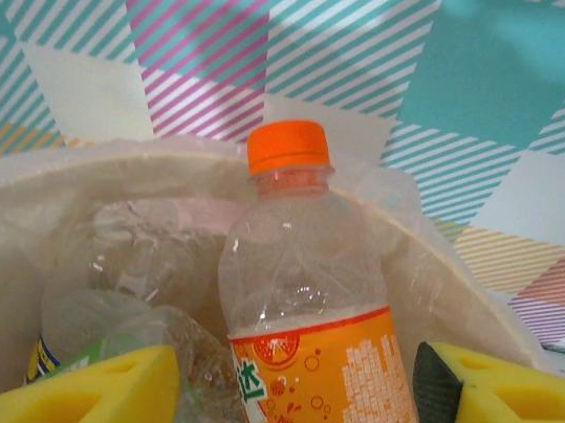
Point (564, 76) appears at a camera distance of 22.0 cm.
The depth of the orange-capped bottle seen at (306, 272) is 12.5 cm.
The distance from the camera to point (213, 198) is 18.1 cm.
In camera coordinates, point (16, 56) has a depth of 29.4 cm.
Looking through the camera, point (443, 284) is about 15.2 cm away.
